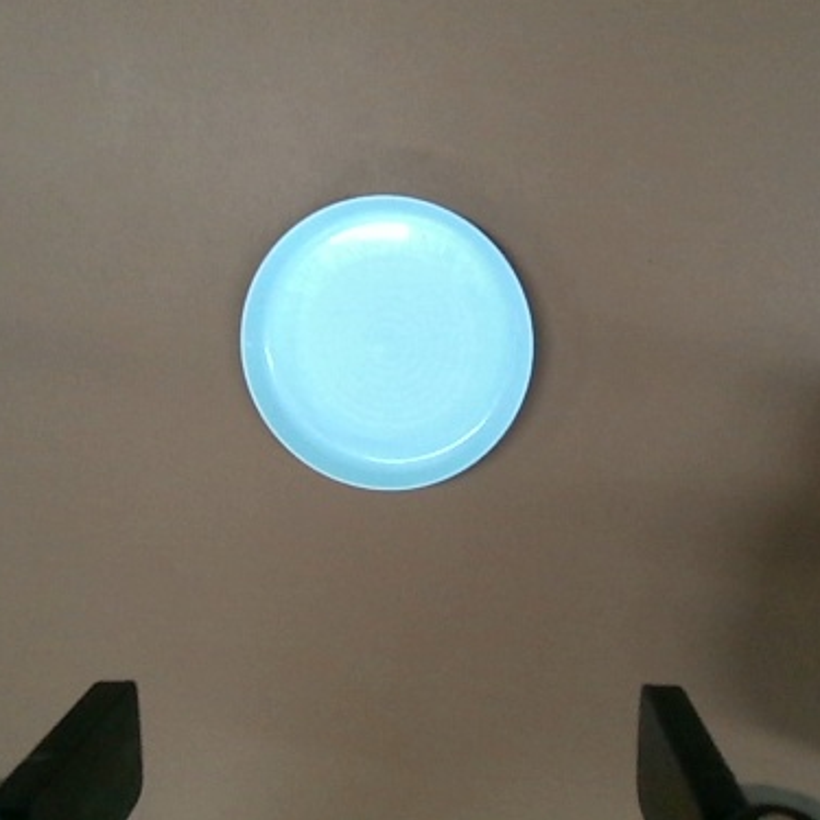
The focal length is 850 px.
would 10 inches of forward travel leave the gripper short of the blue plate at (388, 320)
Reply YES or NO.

YES.

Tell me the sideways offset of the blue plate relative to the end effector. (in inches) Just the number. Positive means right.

-1.0

